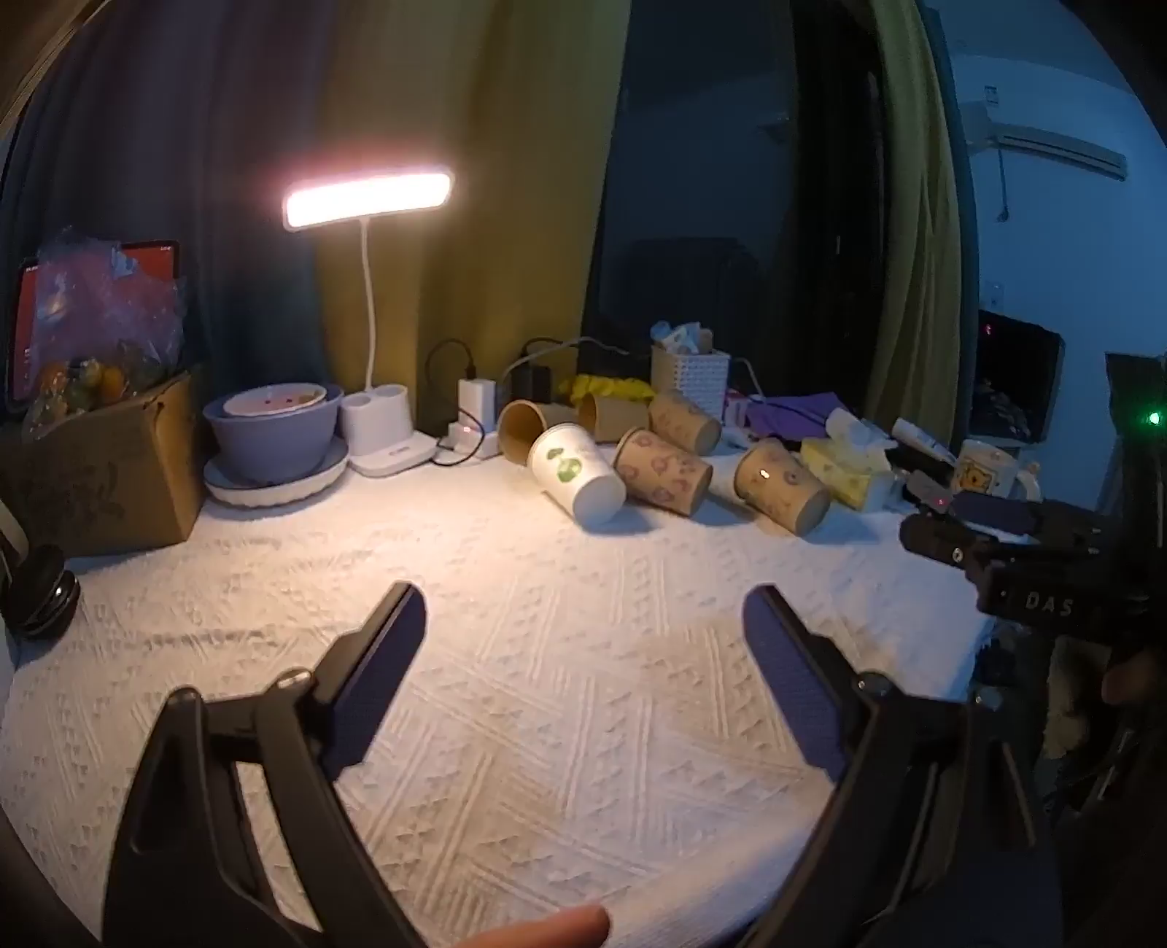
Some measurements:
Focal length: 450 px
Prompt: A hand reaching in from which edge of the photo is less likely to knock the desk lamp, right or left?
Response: Right.

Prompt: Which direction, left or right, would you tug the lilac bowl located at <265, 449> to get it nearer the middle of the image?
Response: Right.

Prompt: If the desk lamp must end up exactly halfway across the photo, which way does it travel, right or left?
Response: Right.

